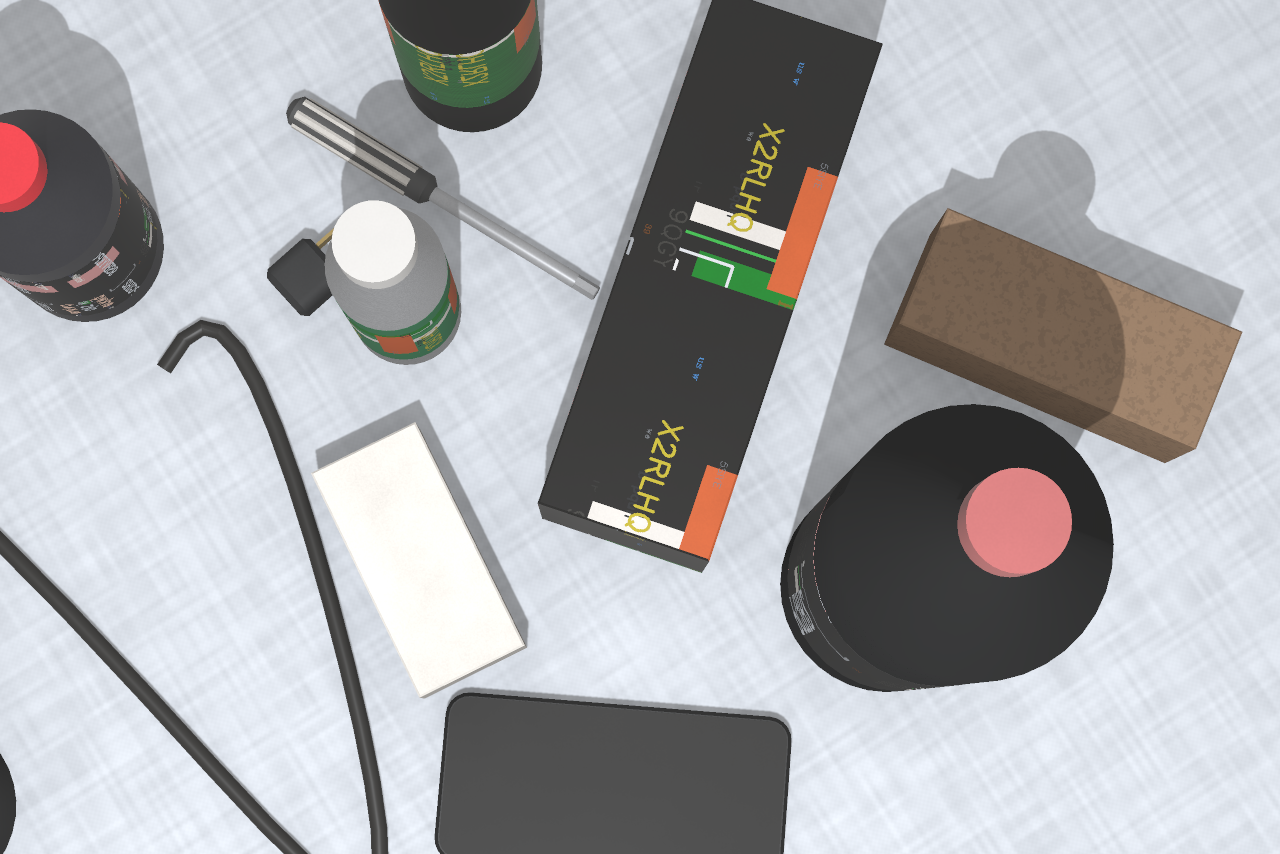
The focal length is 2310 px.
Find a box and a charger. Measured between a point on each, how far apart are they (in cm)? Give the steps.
Box: at (418, 560), depth ≈ 93.0 cm
Charger: at (302, 275), depth ≈ 95.6 cm
Offset in the image plane ≈ 12.7 cm
Depth offset = 95.6 − 93.0 = 2.6 cm
Straight-line distance = √(offset in the image plane² + depth offset²) = √(12.7² + 2.6²) = 13.0 cm
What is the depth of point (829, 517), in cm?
76.5
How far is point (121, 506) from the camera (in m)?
0.960
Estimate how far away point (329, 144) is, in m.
0.970
